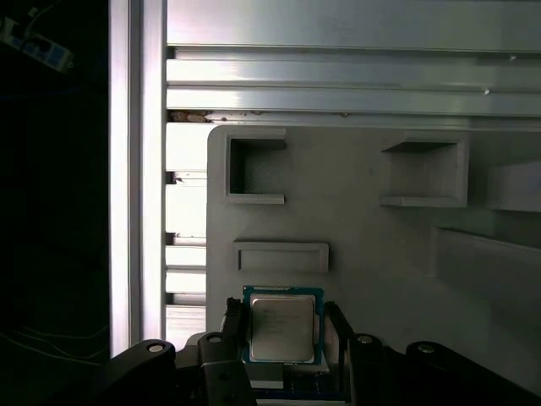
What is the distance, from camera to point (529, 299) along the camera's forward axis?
5.40 inches

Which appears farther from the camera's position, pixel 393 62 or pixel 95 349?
pixel 95 349

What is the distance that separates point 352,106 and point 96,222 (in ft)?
3.446

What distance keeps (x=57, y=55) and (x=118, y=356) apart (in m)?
1.232

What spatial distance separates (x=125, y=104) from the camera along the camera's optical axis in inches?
8.40

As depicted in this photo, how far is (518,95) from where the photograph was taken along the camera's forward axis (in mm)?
211

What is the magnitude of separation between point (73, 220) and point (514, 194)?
1162 mm

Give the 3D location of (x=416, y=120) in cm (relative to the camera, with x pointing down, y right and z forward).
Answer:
(-5.7, 9.5, 21.4)

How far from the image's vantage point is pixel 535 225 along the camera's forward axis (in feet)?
0.688

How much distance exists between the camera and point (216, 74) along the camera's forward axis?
0.702ft

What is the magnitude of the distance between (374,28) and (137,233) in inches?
7.96

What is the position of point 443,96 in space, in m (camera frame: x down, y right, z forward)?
(-0.073, 0.112, 0.212)

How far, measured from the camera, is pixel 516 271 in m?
0.141

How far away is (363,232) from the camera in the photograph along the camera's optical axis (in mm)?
210

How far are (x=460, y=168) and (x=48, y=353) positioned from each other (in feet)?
4.385

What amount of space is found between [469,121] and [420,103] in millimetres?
34

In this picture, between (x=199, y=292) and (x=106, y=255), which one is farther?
(x=106, y=255)

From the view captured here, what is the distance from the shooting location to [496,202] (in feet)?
0.667

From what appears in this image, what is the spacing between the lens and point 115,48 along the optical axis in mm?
212

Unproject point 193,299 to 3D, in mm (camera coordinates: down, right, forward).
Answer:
(59, -50, 222)

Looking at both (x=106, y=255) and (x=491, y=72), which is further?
(x=106, y=255)
